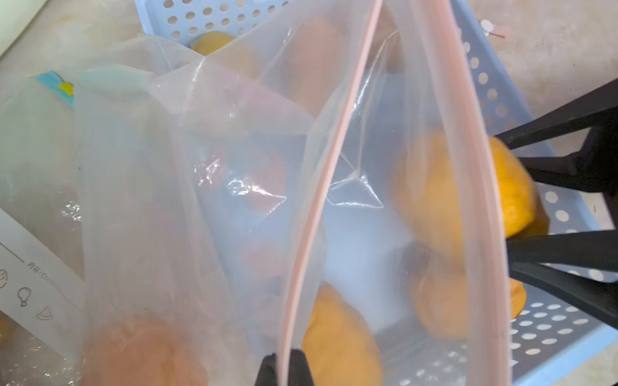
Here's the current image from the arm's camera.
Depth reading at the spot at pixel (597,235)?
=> Its depth is about 14.4 cm.
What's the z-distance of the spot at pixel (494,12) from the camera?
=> 40.7 cm, roughly.
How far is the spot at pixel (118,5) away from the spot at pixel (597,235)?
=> Looks like 39.3 cm.
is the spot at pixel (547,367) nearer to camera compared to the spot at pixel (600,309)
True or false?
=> false
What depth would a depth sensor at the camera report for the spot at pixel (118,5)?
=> That's 30.1 cm.
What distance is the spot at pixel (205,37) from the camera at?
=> The depth is 26.3 cm.
